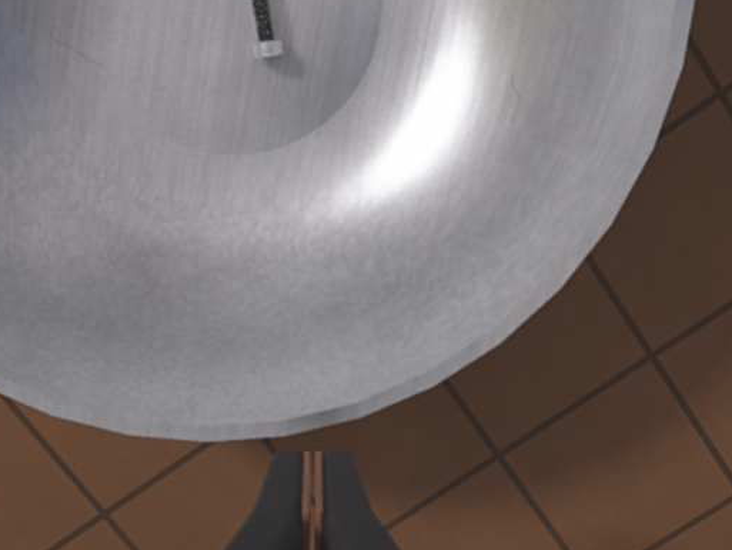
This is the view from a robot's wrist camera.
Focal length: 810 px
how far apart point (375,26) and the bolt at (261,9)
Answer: 25 millimeters
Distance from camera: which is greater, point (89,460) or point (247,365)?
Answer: Point (89,460)
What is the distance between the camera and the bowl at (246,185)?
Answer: 183 millimeters
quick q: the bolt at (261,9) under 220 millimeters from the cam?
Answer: Yes
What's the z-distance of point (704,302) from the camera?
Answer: 198 millimeters
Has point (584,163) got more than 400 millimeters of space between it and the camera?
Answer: No
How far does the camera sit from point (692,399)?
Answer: 204 millimeters
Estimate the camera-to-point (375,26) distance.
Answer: 178 millimeters
